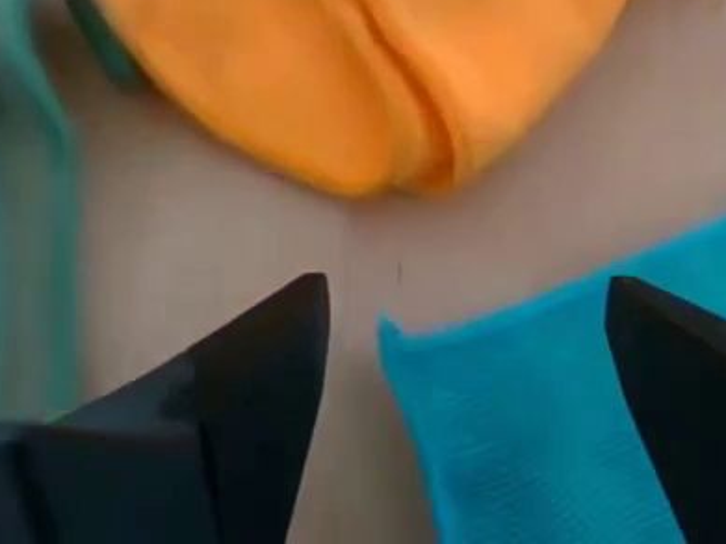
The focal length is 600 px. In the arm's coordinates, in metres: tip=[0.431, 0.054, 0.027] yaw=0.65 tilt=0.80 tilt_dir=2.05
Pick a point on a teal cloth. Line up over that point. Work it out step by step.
Teal cloth: pixel (504, 383)
Where the gripper would land: (422, 344)
Gap right in the image ≈ 0.019 m
Gap up in the image ≈ -0.008 m
Image right, in the arm's axes = (cos(yaw), sin(yaw)) = (cos(0.65), sin(0.65)) = (0.796, 0.605)
Image up, in the arm's axes = (-sin(yaw), cos(yaw)) = (-0.605, 0.796)
Move = gap right · image right + gap up · image up = 0.019 · (0.796, 0.605) + (-0.008) · (-0.605, 0.796) = (0.020, 0.005) m
New position = tip + move = (0.431, 0.054) + (0.020, 0.005) = (0.451, 0.059) m
Distance to move = √(0.020² + 0.005²) = 0.021 m
Lined up before moving (within 0.02 m)? 0.021 ≥ 0.02, so no
